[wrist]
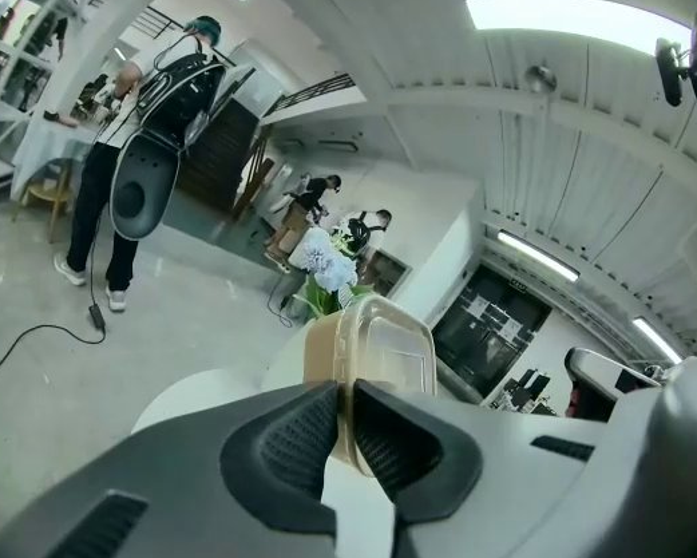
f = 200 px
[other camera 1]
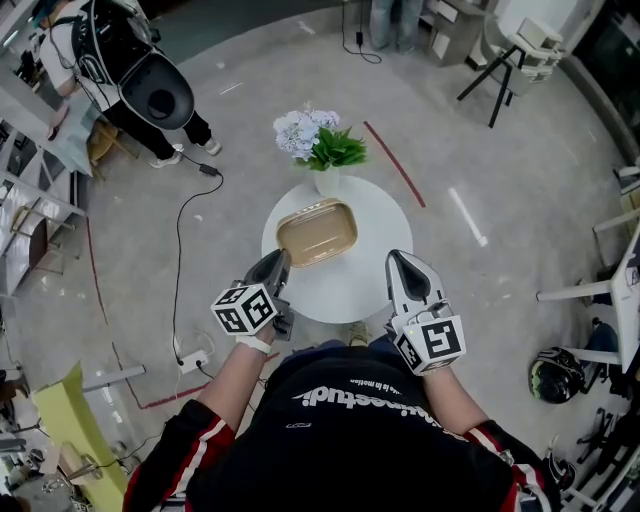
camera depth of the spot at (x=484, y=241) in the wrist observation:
3.7 meters
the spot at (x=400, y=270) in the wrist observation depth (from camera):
2.6 meters
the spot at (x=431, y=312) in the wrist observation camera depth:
3.8 meters
